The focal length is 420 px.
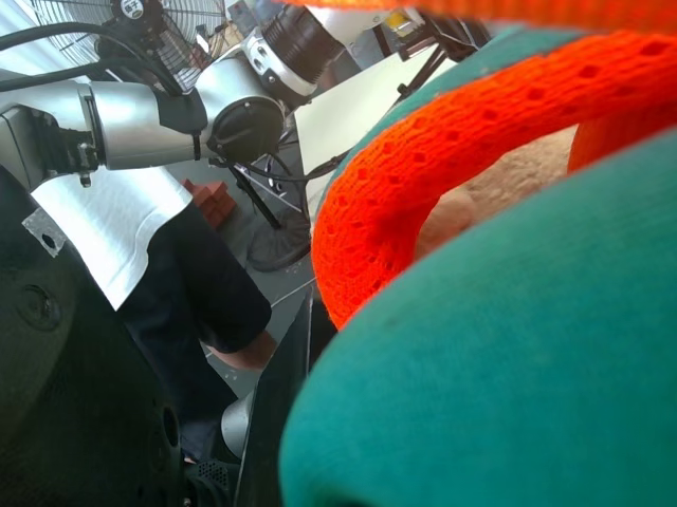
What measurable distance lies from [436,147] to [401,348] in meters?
0.028

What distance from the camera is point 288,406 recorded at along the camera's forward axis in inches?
2.60

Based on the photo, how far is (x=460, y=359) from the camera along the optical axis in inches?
2.04

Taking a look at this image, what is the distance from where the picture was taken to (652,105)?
5.6cm

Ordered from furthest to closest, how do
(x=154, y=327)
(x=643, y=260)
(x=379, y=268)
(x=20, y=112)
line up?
(x=154, y=327)
(x=20, y=112)
(x=379, y=268)
(x=643, y=260)

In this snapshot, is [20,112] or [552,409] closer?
[552,409]

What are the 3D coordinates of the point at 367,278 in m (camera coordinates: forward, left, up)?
(0.068, -0.006, -0.004)

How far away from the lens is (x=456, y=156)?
60mm

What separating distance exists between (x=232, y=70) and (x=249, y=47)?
0.021 metres

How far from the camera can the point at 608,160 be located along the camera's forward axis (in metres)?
0.052

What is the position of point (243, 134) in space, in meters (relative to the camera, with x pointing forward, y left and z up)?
(0.322, 0.069, 0.092)

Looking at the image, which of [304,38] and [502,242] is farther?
[304,38]

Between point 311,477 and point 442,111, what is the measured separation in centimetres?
5.5

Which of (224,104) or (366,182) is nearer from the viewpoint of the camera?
(366,182)

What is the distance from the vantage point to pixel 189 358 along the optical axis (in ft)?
2.029

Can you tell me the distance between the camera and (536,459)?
5.0 centimetres

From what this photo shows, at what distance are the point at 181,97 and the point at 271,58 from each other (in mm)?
72

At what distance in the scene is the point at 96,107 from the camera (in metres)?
0.279

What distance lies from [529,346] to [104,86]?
12.79 inches

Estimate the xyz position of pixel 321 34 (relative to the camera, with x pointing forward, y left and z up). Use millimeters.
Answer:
(296, 8, 156)

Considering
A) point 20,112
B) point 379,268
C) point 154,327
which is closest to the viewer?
point 379,268

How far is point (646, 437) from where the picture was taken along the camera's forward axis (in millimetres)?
47

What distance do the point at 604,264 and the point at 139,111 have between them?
311 millimetres
